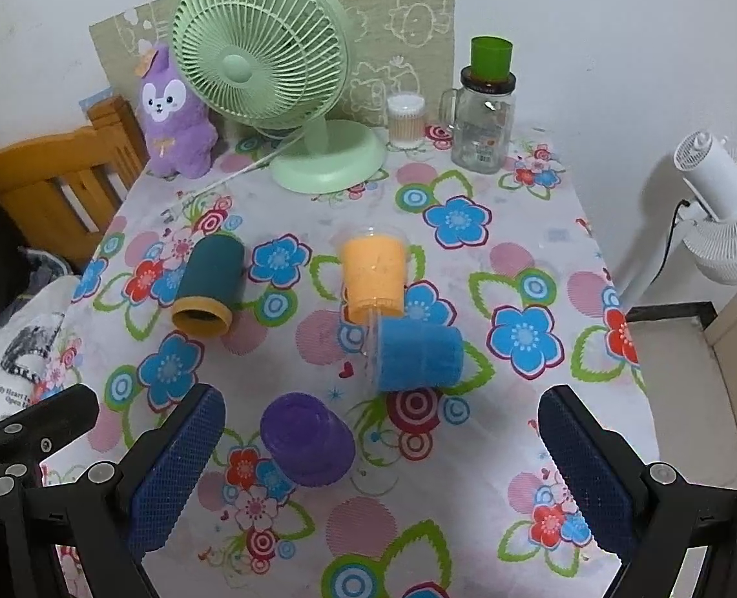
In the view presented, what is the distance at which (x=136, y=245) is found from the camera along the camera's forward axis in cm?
51.1

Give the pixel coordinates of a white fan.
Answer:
[733, 214]

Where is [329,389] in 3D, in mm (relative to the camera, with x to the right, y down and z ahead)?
(-37, 86, 369)

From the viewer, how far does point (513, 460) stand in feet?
1.022

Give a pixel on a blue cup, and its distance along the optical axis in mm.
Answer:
[416, 354], 316 mm

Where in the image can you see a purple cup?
(308, 438)

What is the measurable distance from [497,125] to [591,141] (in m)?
0.300

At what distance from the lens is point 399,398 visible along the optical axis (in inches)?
14.09

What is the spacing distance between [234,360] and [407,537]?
0.790 ft

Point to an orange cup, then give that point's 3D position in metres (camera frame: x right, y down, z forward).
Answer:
[374, 279], at (0.006, -0.018, 0.368)

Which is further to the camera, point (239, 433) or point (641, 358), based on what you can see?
point (641, 358)

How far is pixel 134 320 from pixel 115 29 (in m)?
0.488

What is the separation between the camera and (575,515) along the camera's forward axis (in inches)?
10.78

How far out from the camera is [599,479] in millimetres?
74

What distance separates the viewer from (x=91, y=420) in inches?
4.99

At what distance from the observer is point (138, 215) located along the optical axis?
21.63 inches

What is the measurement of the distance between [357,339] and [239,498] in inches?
7.63

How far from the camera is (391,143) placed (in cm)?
58.5

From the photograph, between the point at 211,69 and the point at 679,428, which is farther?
the point at 679,428

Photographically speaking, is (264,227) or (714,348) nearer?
(264,227)

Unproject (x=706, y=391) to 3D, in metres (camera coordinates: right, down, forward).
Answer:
(1.136, 0.334, 0.959)
